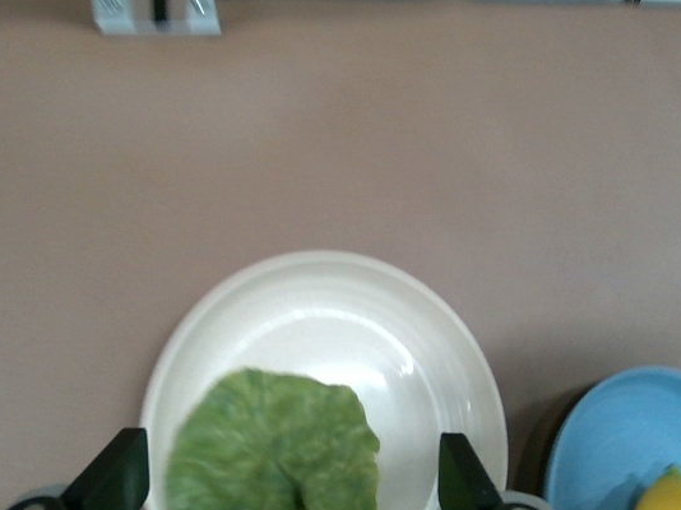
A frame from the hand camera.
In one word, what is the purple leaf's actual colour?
Green
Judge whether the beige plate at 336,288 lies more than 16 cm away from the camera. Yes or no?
yes
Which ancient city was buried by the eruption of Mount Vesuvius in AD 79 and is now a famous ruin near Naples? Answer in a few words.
Pompeii, in Italy
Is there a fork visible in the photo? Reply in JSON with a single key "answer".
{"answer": "no"}
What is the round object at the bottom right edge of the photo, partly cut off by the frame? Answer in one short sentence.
It is a blue dish.
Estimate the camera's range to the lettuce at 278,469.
24.7 cm, roughly.
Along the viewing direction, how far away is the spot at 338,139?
34.6 cm or so.
